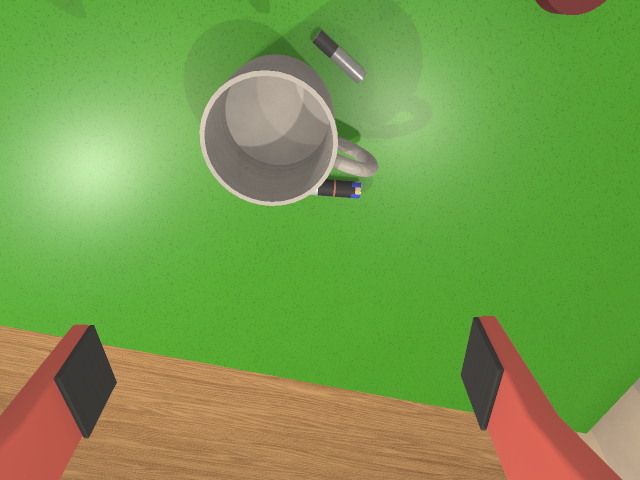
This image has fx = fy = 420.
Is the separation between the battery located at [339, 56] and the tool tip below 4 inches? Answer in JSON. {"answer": false}
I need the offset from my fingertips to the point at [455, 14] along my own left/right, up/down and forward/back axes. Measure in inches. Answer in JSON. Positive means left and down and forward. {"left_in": -4.2, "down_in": -2.5, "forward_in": 10.1}
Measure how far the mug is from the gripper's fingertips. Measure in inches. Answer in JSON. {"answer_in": 10.0}
